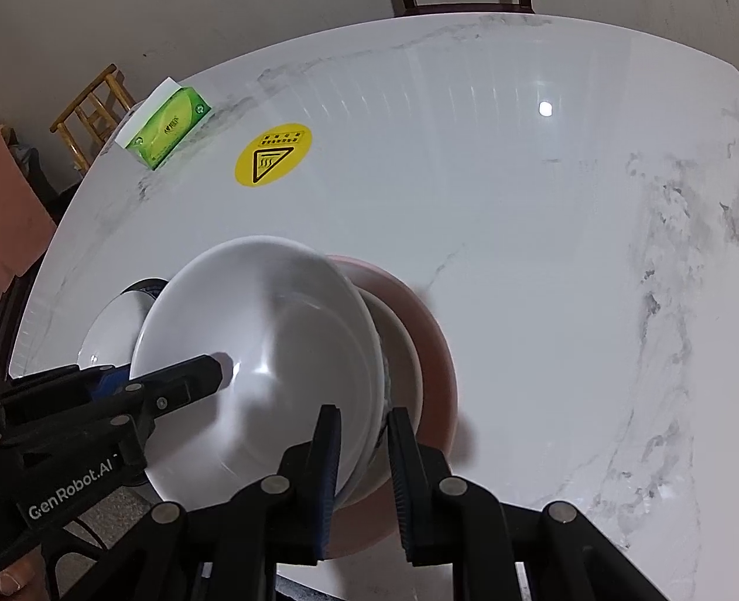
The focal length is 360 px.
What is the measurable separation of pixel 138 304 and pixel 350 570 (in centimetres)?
28.9

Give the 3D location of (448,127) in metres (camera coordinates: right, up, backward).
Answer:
(0.076, 0.166, -0.310)

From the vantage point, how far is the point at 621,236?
0.222 metres

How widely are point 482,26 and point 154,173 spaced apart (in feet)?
1.739

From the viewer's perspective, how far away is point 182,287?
0.464 feet

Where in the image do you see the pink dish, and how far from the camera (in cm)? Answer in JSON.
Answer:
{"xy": [438, 355], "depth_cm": 14.7}

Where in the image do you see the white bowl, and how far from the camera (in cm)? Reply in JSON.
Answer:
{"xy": [263, 359], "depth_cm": 16.8}

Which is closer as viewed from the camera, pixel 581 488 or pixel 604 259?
pixel 581 488

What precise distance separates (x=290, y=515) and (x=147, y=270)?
386mm

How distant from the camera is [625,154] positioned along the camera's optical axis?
9.68 inches

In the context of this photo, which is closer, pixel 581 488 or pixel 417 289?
pixel 581 488

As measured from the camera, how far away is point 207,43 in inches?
38.17

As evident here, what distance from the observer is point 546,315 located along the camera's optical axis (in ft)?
0.717

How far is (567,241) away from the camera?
234 millimetres

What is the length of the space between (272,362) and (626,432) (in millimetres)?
216

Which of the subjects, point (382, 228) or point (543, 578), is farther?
point (382, 228)

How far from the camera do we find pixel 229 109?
1.495 ft

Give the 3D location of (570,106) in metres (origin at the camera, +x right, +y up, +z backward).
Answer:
(0.203, 0.198, -0.283)

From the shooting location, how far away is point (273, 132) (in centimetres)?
38.8
